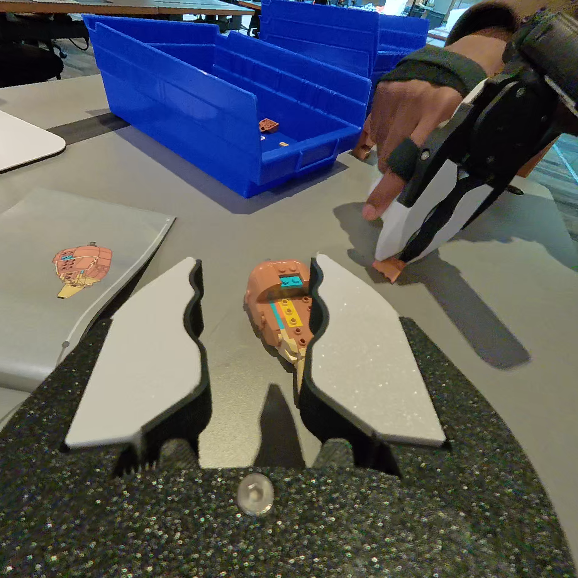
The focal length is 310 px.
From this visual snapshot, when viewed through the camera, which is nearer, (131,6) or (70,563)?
(70,563)

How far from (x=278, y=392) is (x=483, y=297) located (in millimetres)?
220

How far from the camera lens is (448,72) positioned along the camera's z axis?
0.759 feet

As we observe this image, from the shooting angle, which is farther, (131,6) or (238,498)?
(131,6)

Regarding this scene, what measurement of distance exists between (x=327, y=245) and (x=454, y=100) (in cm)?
14.1

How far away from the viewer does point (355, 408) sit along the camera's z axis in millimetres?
70

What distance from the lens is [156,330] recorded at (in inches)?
3.34

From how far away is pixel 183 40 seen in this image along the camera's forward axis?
43.4 cm

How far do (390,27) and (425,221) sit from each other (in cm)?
60.6

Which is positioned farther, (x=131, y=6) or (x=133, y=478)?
(x=131, y=6)

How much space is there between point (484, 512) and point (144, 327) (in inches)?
3.27

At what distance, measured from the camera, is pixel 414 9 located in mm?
4762

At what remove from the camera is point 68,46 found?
3.191 metres

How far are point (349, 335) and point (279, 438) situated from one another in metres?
0.108

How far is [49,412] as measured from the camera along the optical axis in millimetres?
62

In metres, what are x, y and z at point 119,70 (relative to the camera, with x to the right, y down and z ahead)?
(-0.197, -0.254, 0.337)

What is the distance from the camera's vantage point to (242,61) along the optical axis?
46.1 cm

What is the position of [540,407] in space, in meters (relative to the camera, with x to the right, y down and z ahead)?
(0.167, 0.079, 0.229)

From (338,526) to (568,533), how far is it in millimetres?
205

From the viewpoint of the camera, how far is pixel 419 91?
23.7 cm

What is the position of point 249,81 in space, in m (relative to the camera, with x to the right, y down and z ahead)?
(-0.063, -0.320, 0.468)
